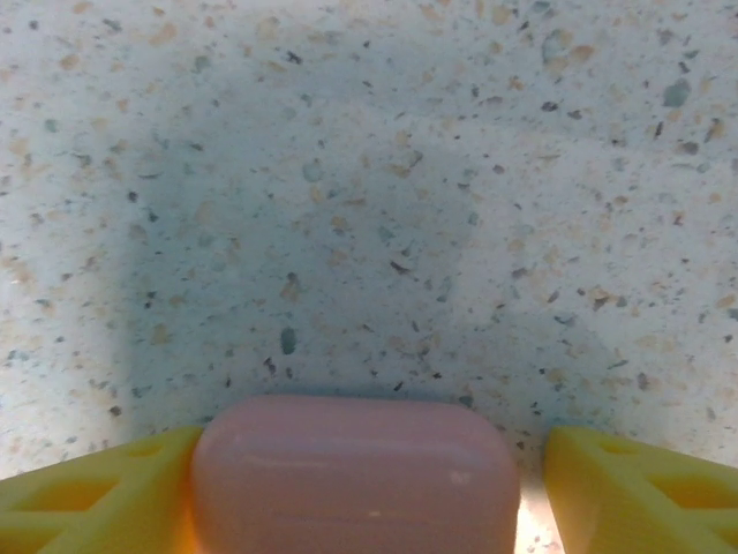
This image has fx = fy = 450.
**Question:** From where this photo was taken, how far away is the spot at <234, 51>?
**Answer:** around 0.082 meters

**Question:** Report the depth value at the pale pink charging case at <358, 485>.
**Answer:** around 0.074 meters

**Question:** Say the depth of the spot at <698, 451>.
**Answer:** around 0.091 meters

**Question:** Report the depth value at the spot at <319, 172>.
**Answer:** around 0.085 meters

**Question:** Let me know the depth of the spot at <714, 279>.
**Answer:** around 0.085 meters

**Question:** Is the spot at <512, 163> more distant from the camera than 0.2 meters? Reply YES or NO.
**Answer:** NO

